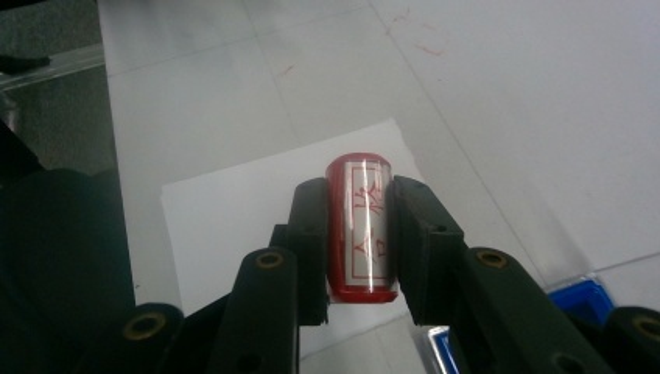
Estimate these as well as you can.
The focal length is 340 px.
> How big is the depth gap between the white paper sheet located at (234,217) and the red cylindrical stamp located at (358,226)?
9.5 cm behind.
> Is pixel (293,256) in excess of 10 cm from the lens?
no
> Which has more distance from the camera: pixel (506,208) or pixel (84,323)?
Pixel (84,323) is further.
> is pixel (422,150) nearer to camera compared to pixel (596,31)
yes
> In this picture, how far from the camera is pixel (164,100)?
22.0 cm from the camera.
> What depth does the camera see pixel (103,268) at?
The camera is 24.8 cm from pixel (103,268).
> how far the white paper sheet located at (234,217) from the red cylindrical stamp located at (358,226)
About 11.2 cm.
